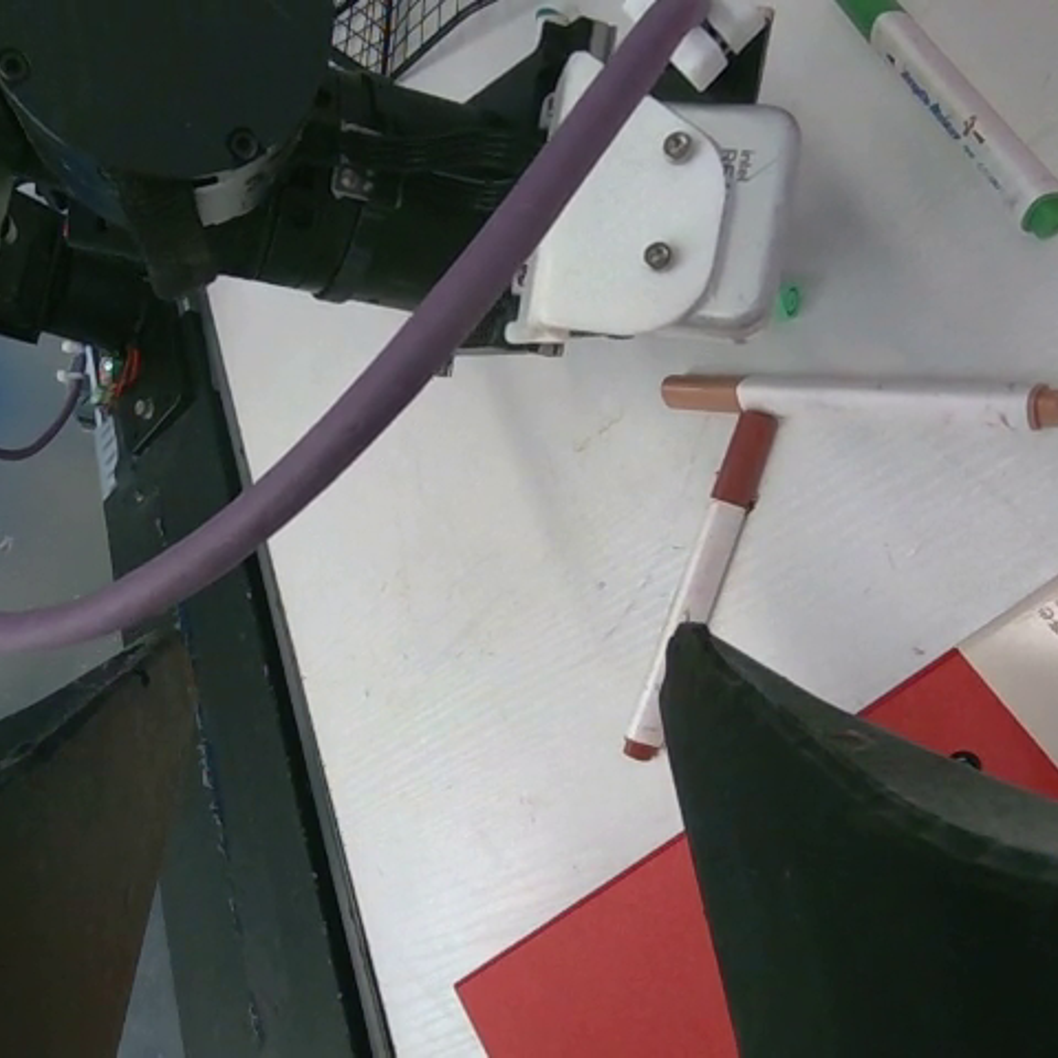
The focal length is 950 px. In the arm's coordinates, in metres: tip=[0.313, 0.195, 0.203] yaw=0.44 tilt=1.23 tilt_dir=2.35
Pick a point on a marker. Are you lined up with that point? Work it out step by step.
Marker: pixel (1039, 199)
Where the gripper would land if lowered straight down: (865, 694)
Error right in the picture ≈ 0.064 m
Error up in the picture ≈ 0.130 m
Picture right, in the arm's axes = (cos(yaw), sin(yaw)) = (cos(0.44), sin(0.44)) = (0.905, 0.426)
Picture up, in the arm's axes = (-sin(yaw), cos(yaw)) = (-0.426, 0.905)
Move = error right × picture right + error up × picture up = 0.064 × (0.905, 0.426) + 0.130 × (-0.426, 0.905) = (0.003, 0.145) m
New position = tip + move = (0.313, 0.195) + (0.003, 0.145) = (0.316, 0.340) m
Length of the move = √(0.003² + 0.145²) = 0.145 m
Lined up (within 0.02 m)? 0.145 ≥ 0.02, so no
